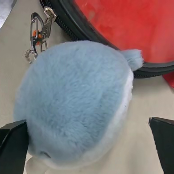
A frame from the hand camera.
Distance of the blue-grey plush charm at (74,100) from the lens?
The blue-grey plush charm at (74,100) sits about 85 millimetres away.
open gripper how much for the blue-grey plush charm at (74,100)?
Probably around 59 millimetres.
